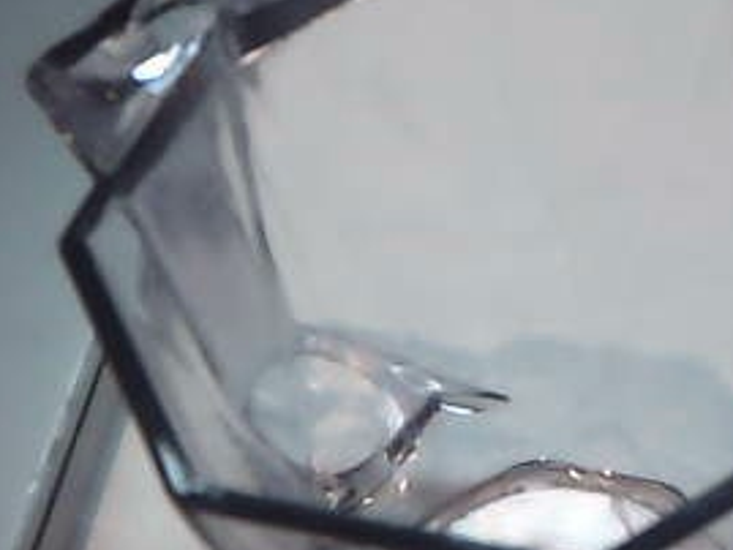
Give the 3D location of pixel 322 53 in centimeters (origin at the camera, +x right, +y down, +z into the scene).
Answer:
(-0.5, -2.8, 15.5)

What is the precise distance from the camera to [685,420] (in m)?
0.214

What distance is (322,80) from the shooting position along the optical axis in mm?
159

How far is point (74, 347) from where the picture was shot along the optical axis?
0.211 m

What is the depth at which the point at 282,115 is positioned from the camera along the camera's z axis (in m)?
0.161

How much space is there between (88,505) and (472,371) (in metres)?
0.069

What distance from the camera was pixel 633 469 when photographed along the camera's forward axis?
0.697 ft

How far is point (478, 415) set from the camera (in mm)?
220

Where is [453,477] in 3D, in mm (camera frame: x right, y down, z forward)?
(15, 35, 214)

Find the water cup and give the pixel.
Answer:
(549,374)

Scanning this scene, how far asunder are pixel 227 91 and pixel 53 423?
0.078 meters

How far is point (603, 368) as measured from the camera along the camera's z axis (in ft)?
0.729

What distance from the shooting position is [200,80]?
141mm
